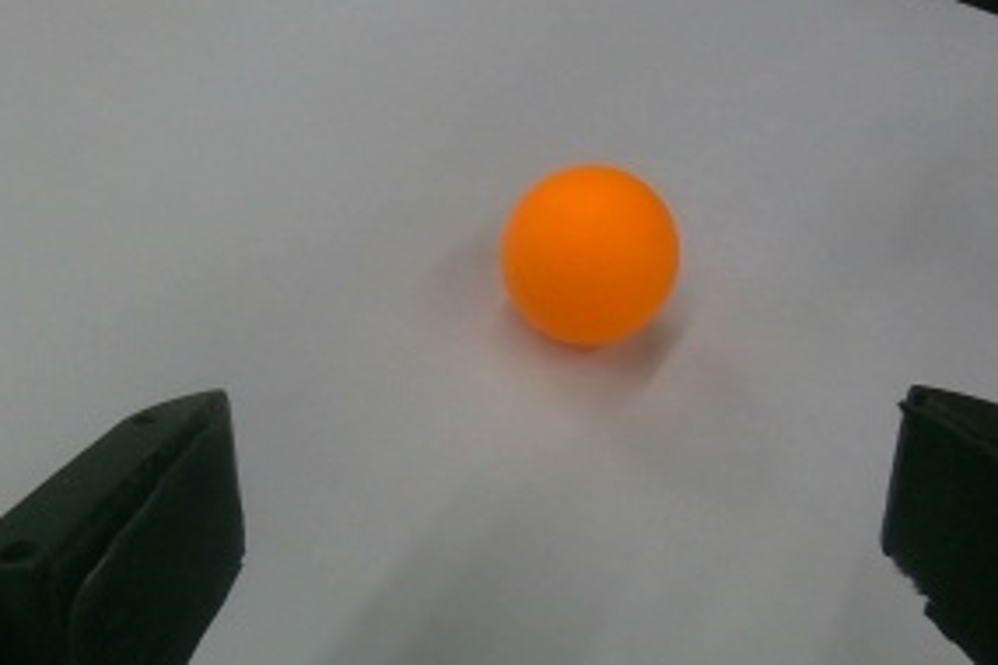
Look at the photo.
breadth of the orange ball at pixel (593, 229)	3.7 centimetres
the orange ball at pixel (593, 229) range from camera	15.5 centimetres
